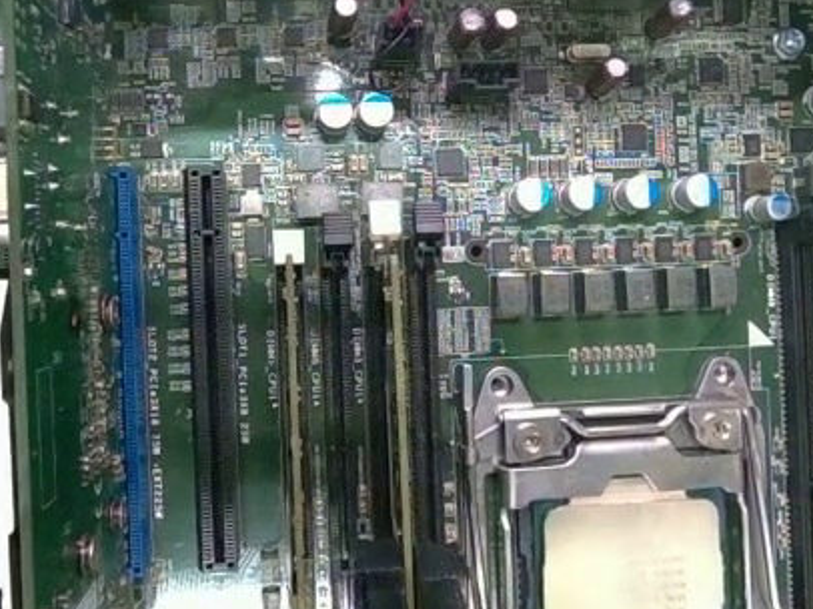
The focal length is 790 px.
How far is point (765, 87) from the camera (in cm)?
19.8
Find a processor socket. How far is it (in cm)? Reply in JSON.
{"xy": [631, 551], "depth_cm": 18.5}
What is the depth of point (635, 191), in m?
0.185
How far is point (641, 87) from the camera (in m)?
0.195
